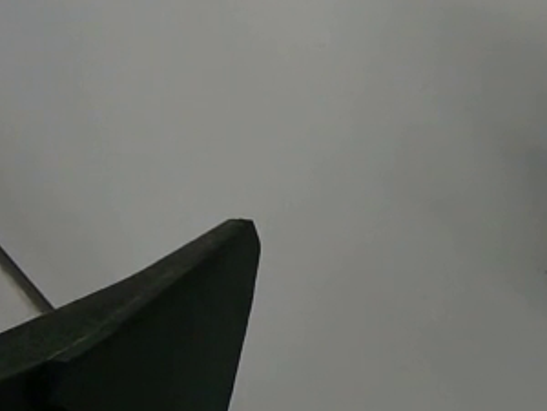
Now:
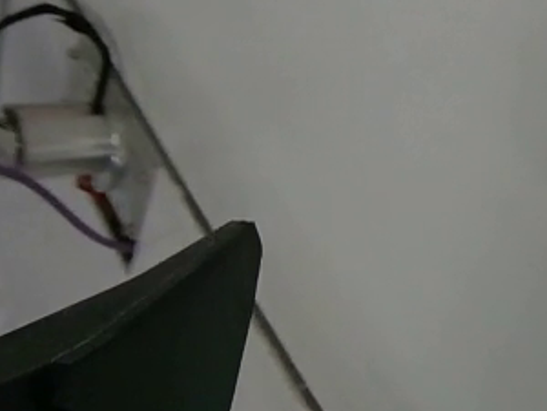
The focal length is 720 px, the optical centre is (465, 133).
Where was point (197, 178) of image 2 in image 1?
out of view
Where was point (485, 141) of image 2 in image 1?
[274, 73]
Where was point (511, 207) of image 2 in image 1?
[303, 132]
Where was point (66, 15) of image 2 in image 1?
out of view
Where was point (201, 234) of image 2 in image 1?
out of view
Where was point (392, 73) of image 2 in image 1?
[175, 18]
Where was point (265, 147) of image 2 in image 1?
[34, 112]
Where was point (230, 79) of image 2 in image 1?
out of view
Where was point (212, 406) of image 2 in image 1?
on the gripper
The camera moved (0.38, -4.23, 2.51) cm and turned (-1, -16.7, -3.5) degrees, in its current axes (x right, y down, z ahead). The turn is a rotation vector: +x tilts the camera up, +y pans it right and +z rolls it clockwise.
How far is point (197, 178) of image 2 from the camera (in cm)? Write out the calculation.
Same point in image 1: out of view, so can't triangulate
Depth ≈ 54.3 cm
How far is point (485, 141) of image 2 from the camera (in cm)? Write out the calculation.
Same point in image 1: (274, 73)
Lens distortion: small
Corrected for the turn = (274, 73) rotated by (1, 16.7, 3.5) degrees = (492, 58)
Disparity in y = 58 − 141 = -83 px
Pixels from centre = 58 − 133 = -75 px
Depth = (focal length × move down − pixels from centre × move ahead) / disparity = (720 × (-4.23) − (-75) × 2.51) / (-83) = (-3045.6 − (-188.25)) / (-83) = -2857.35 / (-83) = 34.4 cm
